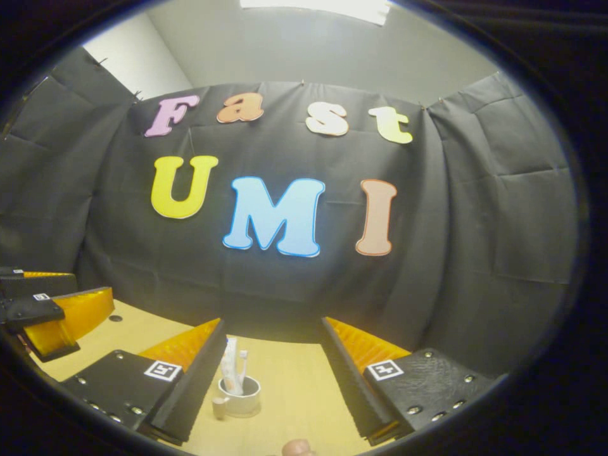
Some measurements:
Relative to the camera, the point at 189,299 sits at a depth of 0.659 meters.
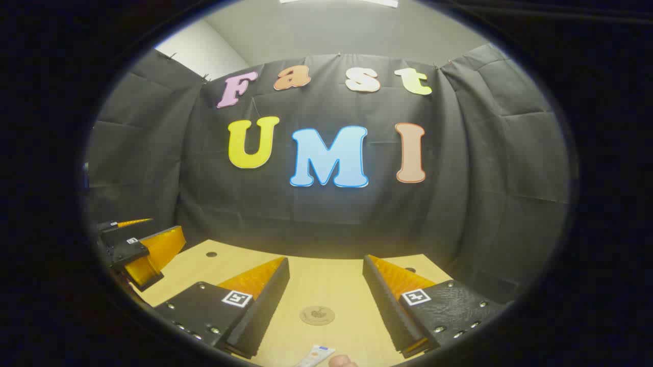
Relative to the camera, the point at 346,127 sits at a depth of 0.727 meters.
